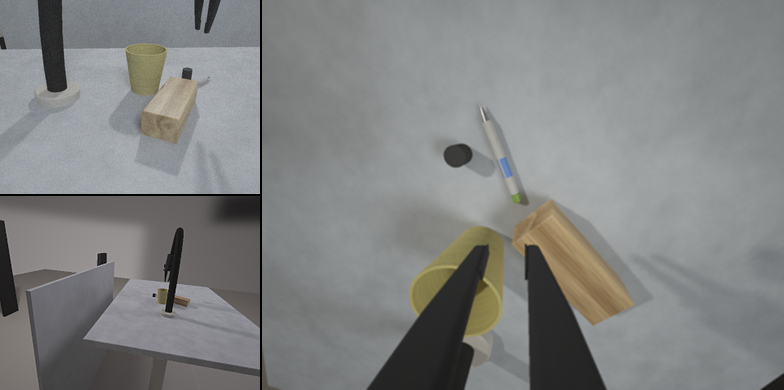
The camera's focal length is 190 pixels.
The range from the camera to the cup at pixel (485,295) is 8.7 inches.
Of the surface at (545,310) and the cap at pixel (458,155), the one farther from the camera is the cap at pixel (458,155).
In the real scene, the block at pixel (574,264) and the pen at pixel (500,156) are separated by 5.5 inches, point to point.
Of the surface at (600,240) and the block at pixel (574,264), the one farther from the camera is the surface at (600,240).
